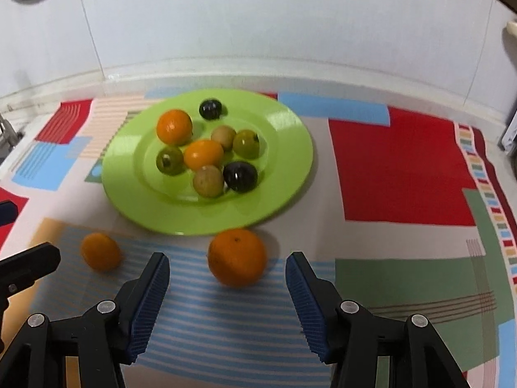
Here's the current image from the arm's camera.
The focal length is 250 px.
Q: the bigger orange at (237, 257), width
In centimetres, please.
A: My estimate is 4.0 centimetres.
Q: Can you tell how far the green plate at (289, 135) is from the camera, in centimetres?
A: Depth: 25.8 centimetres.
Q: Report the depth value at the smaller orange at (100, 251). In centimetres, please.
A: I'd say 17.5 centimetres.
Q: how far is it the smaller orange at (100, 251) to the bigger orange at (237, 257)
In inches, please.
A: About 4.1 inches, straight-line.
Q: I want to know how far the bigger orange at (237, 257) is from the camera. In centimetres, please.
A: 15.8 centimetres, roughly.
